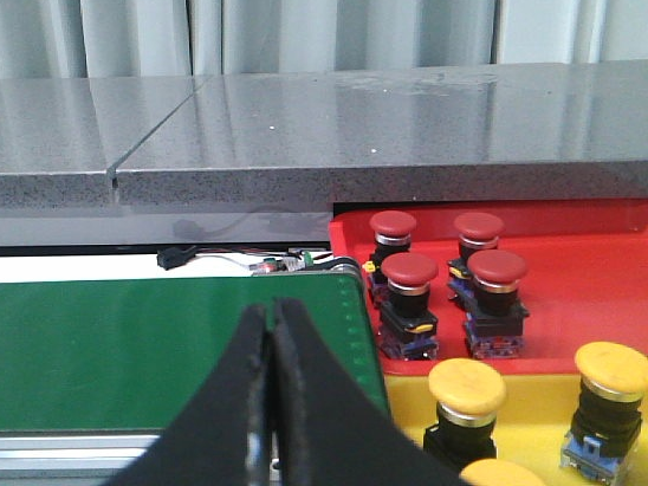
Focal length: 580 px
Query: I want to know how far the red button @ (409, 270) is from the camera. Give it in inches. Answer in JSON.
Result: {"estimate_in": 15.7}
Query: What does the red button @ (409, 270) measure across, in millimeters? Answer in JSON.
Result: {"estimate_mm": 37}
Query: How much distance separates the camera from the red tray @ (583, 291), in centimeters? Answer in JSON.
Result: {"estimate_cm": 49.5}
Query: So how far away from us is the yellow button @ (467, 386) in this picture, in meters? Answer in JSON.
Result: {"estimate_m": 0.290}
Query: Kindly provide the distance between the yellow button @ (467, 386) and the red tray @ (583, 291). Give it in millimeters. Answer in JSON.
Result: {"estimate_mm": 266}
